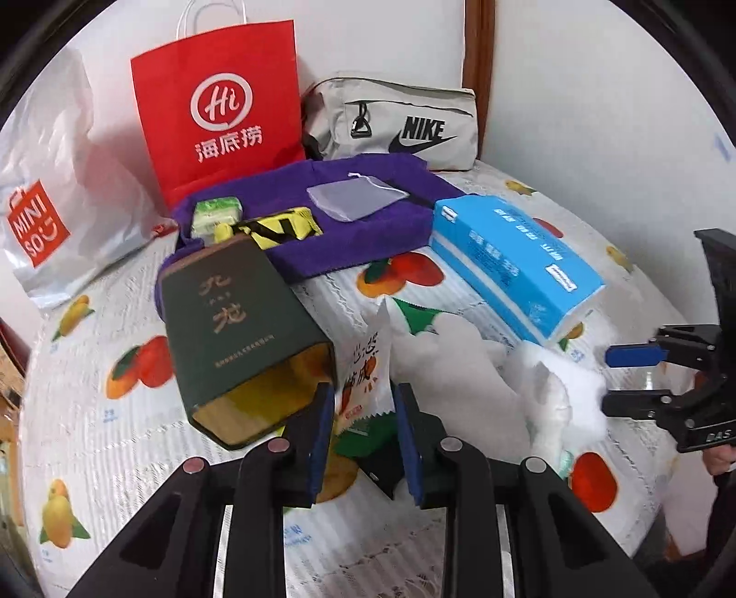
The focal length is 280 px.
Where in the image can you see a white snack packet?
(366,368)

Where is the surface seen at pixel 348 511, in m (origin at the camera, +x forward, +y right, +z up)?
(0.127, -0.008, -0.103)

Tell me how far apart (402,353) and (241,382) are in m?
0.082

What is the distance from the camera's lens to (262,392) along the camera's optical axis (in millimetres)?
126

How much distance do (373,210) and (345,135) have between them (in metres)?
0.181

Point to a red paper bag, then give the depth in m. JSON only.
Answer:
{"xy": [221, 111], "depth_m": 0.263}

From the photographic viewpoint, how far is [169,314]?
0.451ft

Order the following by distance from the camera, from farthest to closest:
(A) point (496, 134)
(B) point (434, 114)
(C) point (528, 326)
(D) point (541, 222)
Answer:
(A) point (496, 134) → (B) point (434, 114) → (D) point (541, 222) → (C) point (528, 326)

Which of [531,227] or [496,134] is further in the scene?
[496,134]

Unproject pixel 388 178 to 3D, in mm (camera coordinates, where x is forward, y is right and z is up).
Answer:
(391, 37, 213)

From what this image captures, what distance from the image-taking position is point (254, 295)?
145mm

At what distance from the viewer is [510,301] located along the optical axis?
0.204 m

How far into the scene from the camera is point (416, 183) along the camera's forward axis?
0.367 m

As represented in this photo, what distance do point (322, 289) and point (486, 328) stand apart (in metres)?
0.140

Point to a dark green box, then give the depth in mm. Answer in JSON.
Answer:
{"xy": [230, 318], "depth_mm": 134}

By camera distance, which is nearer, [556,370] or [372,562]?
[372,562]

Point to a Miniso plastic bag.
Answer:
(42, 216)

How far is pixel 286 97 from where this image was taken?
0.977 ft

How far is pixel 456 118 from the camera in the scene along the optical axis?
15.97 inches

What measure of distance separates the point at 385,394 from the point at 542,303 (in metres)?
0.136

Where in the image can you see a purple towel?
[368, 221]

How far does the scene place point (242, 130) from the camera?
0.299 m

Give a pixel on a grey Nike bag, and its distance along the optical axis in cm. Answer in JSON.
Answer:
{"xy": [405, 124], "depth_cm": 37.5}
